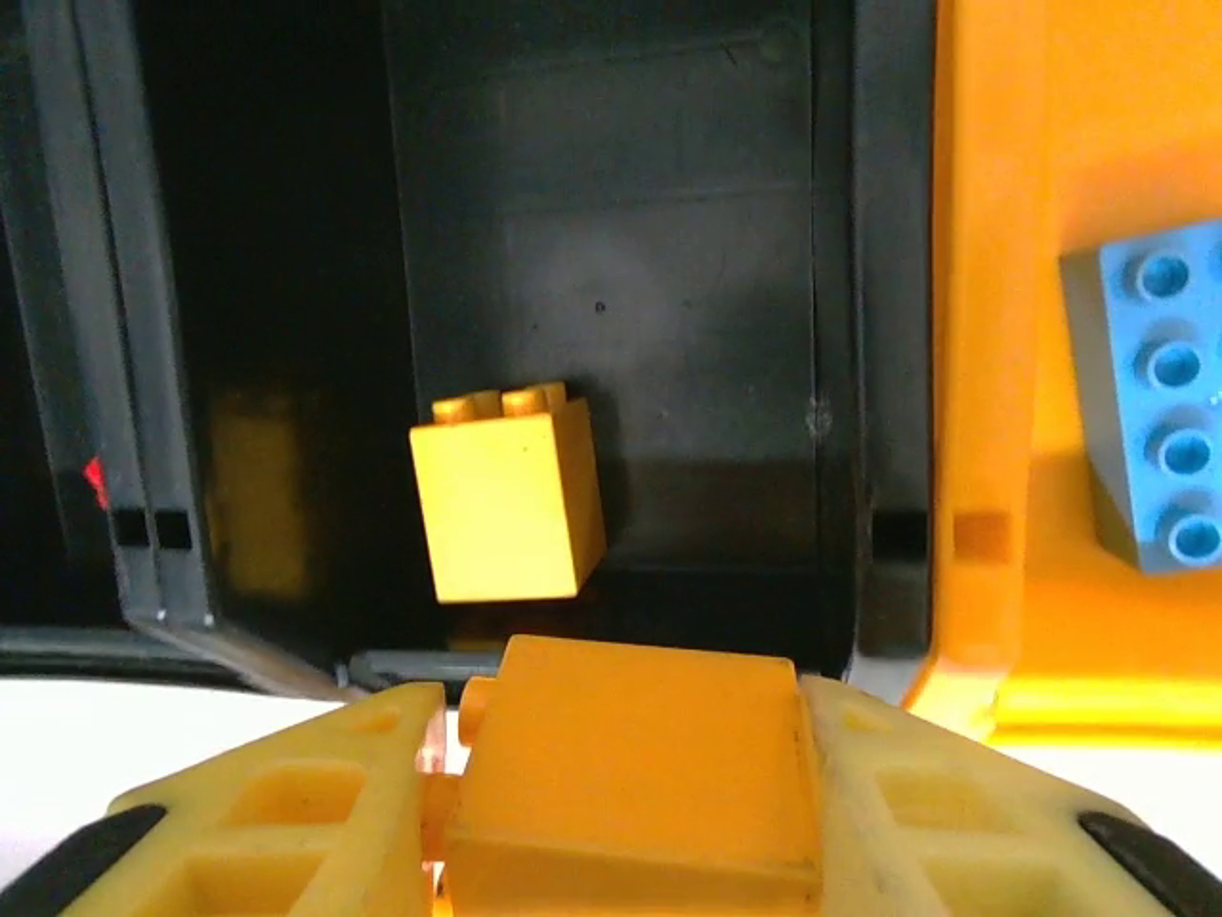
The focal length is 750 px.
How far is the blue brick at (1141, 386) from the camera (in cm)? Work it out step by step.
Actual size ≈ 6.2 cm
Edges: (1141, 235), (1141, 572)
Size in the image = 572 − 235 = 337 px
Distance from the camera = focal length × actual size ÷ size in the image = 750 × 6.2 ÷ 337 = 13.8 cm
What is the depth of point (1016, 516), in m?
0.093
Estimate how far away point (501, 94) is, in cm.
17.3
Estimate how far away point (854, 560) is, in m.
0.104
